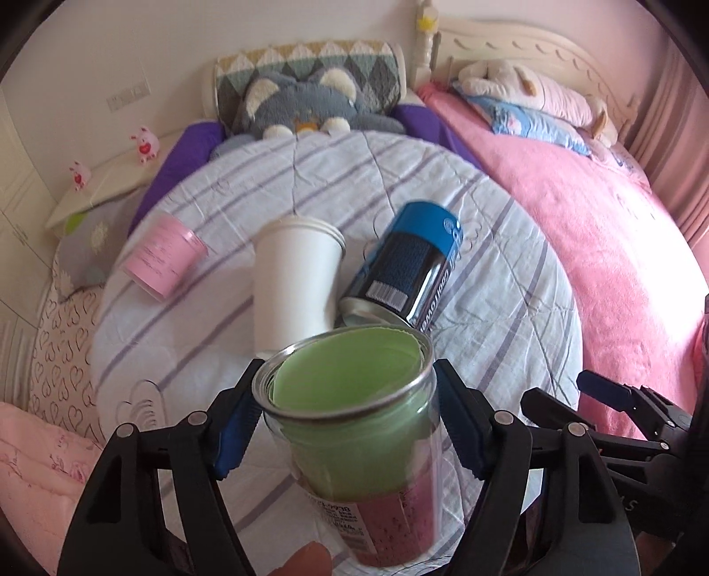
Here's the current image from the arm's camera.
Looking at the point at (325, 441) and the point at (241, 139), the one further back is the point at (241, 139).
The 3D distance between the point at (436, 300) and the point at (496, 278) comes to 10.3 centimeters.
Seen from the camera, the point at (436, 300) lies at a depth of 18.4 centimeters.
